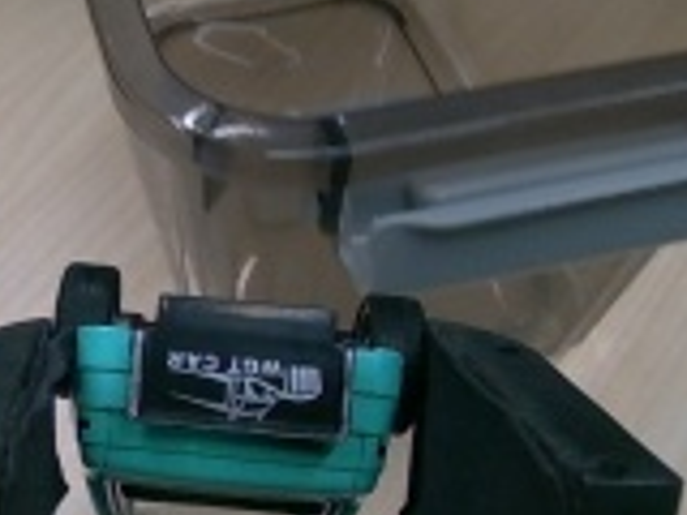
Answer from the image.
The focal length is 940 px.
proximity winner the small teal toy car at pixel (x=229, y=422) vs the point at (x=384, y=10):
the small teal toy car at pixel (x=229, y=422)
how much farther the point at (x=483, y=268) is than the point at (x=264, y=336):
8 cm
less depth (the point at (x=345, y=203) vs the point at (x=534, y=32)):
the point at (x=345, y=203)
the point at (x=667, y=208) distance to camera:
18 cm
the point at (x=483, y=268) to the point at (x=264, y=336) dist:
9 cm
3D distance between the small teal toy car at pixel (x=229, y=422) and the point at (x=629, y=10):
23 cm
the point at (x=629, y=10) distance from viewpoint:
29 cm
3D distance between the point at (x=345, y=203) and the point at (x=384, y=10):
25 cm
